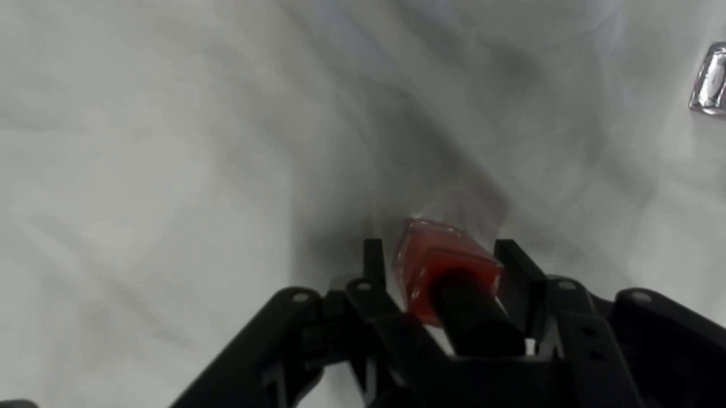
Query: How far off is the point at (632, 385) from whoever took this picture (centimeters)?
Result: 7.8 cm
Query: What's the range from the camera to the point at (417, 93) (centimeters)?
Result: 16.5 cm
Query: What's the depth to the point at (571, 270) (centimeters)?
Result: 18.2 cm
